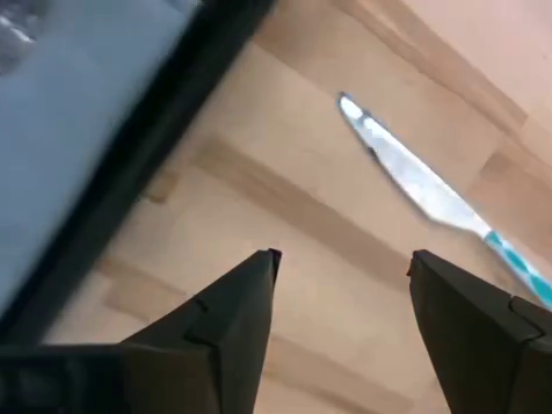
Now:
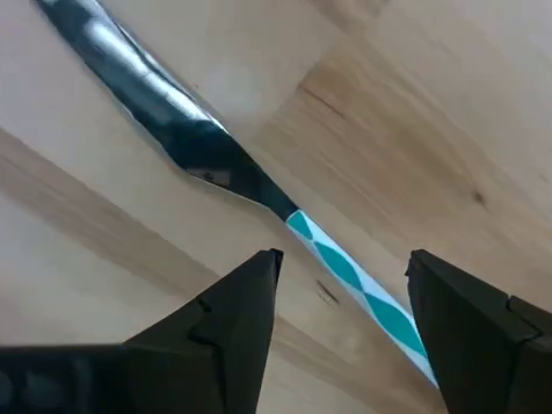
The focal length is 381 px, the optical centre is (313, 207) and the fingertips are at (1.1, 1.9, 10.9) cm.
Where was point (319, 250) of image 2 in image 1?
[505, 252]
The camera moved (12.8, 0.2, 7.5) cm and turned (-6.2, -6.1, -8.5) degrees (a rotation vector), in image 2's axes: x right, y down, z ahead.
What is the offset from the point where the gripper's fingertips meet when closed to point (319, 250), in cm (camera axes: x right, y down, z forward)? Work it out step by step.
In image 1: (505, 252)
Lens distortion: small
Without the rotation = (505, 252) rotated by (6.2, 6.1, 8.5) degrees = (550, 244)
Parallax in x = 550 - 319 = 231 px
Pixels from centre = 550 - 313 = 237 px
Depth = (focal length * move right - pixels from centre * move ahead) / parallax = (381 * 12.8 - 237 * 7.5) / 231 = (4876.8 - 1777.5) / 231 = 3099.3 / 231 = 13.4 cm
Right of the camera = (x - centre x) * depth / focal length = (319 - 313) * 13.4 / 381 = 0.2 cm
Down from the camera = (y - centre y) * depth / focal length = (250 - 207) * 13.4 / 381 = 1.5 cm
From the fingertips = (right, down, depth) - fingertips = (0.2, 1.5, 13.4) - (1.1, 1.9, 10.9) = (-0.9, -0.4, 2.5) cm
Between the fingers? no
